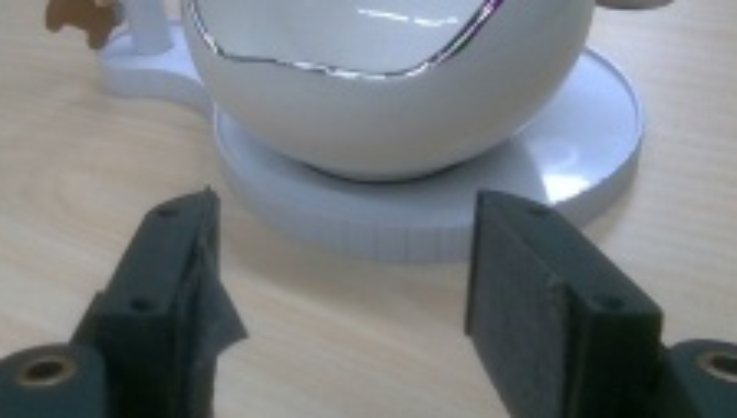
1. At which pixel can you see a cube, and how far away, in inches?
I don't see a cube.
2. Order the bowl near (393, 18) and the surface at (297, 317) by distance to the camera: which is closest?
The surface at (297, 317)
